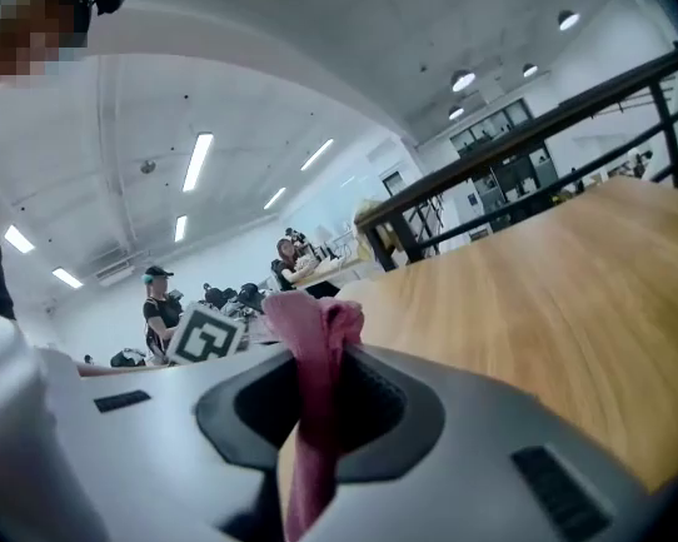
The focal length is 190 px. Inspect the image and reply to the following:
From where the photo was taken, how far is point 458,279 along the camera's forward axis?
0.457 m

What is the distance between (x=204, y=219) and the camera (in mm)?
4750

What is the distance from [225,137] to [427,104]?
199.48 inches

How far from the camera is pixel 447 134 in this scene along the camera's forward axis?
4.256m

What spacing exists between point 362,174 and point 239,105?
340.9 centimetres

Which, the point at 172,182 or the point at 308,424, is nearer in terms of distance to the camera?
the point at 308,424

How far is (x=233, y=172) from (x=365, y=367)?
501.6 cm

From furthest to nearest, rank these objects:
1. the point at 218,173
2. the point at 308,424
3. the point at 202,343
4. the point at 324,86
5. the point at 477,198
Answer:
the point at 477,198 → the point at 218,173 → the point at 324,86 → the point at 202,343 → the point at 308,424

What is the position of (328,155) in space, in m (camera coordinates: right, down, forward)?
(-0.264, -3.236, 4.709)

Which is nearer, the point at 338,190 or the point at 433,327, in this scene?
the point at 433,327

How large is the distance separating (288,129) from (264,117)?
0.795 meters

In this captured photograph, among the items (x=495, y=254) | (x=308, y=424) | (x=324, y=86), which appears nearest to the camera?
(x=308, y=424)

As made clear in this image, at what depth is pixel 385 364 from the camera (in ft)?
0.259

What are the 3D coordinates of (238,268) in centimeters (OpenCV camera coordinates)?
(-309.2, -3.1, 533.0)

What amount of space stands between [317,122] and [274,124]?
3.760 feet

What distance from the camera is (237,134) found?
2696 millimetres

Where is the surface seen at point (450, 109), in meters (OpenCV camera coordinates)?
(3.116, -4.190, 3.596)

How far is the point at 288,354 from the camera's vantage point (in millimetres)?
89

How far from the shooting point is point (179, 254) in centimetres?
446.1

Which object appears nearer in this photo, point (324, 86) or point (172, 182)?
point (324, 86)

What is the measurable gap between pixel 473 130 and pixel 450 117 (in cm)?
87.3

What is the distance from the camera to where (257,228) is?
5.744 meters

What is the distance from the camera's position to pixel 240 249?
5446mm
